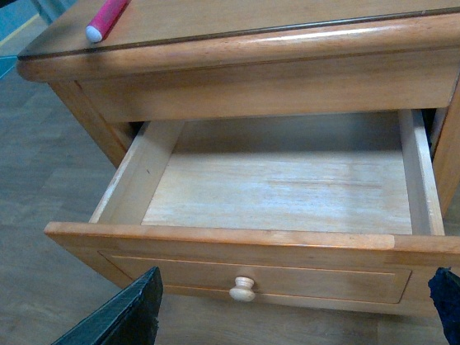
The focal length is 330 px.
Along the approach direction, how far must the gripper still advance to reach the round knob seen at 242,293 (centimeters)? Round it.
Approximately 15 cm.
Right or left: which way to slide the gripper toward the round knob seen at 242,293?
Left.
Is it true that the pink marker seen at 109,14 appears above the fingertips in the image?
Yes.
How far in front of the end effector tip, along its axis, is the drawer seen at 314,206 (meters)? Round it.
Approximately 0.27 m.
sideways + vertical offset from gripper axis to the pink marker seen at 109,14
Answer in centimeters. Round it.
Left 17 cm / up 7 cm.
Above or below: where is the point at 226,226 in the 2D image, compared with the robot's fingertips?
Above.
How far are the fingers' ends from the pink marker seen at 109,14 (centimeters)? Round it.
Approximately 36 cm.
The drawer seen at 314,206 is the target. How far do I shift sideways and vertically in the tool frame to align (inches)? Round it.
Right 2 in / down 5 in.
